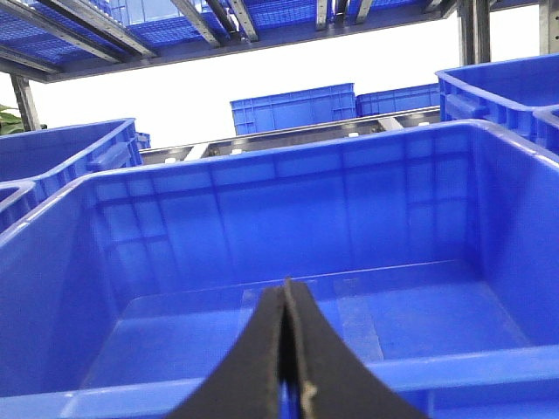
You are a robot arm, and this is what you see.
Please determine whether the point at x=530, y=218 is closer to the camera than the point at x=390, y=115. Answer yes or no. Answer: yes
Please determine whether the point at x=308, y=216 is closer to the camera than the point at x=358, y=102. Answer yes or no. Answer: yes
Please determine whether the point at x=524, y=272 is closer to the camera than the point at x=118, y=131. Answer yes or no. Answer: yes
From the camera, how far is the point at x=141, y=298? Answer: Close to 509mm.
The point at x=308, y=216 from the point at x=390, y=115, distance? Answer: Roughly 698mm.
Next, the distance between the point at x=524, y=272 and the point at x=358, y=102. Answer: Around 1395mm.
